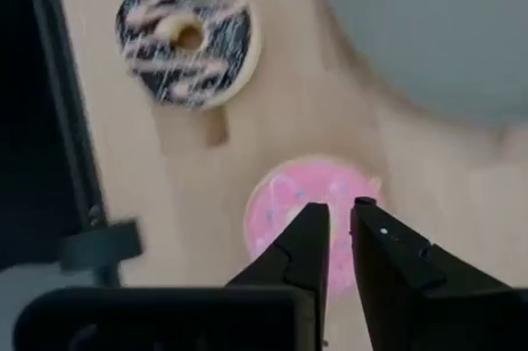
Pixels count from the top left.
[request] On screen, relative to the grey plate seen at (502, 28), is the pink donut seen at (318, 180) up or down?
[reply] Down
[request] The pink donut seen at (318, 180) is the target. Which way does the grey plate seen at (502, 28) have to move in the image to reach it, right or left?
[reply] Left
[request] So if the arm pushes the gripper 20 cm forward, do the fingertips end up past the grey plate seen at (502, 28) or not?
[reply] Yep
